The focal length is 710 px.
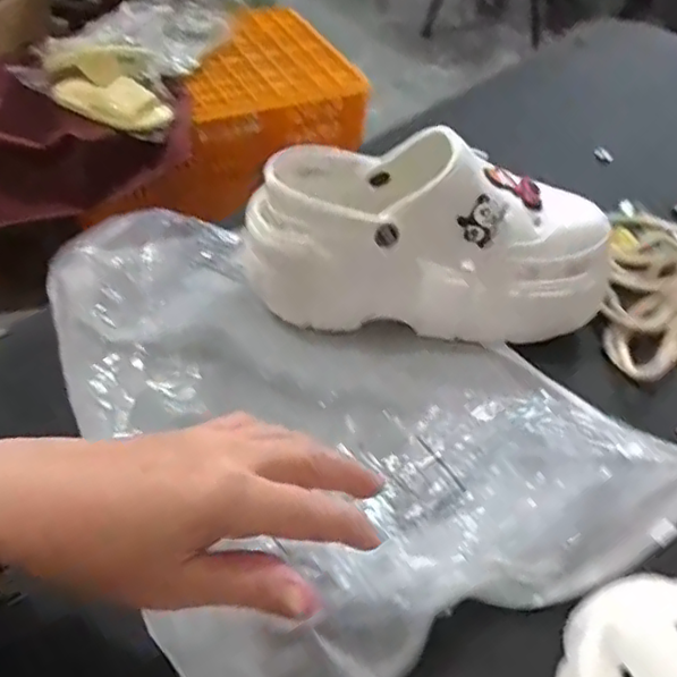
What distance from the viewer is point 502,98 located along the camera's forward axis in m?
0.79

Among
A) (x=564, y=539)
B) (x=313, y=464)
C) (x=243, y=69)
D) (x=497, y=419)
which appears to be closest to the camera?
(x=313, y=464)

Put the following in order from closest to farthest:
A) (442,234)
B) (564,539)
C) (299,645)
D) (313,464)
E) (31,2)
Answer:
(313,464)
(299,645)
(564,539)
(442,234)
(31,2)

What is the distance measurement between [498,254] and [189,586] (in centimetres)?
30.7

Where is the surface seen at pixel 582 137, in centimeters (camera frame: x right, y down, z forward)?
(28.2, -23.2, 84.2)

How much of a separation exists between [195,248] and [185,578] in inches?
11.37

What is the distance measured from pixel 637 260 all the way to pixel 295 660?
1.329ft

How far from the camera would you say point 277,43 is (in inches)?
64.30

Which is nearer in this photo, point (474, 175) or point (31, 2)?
point (474, 175)

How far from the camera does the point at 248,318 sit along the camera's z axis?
508mm

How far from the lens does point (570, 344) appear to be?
52.0cm

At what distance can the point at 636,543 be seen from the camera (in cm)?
36.9

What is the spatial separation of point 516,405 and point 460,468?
5.8 centimetres

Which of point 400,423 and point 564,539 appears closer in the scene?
point 564,539

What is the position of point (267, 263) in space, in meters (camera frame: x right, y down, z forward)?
(-0.049, -0.051, 0.484)

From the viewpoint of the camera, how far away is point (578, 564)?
0.37m

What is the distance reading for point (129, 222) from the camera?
471 mm

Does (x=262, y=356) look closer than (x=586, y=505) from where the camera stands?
No

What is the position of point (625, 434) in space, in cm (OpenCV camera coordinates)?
(15.9, 5.4, 39.4)

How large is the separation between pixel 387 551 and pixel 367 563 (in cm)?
1.3

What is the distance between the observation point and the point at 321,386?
1.533ft

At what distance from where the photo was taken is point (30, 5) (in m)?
1.80

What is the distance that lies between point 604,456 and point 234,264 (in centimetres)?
27.9
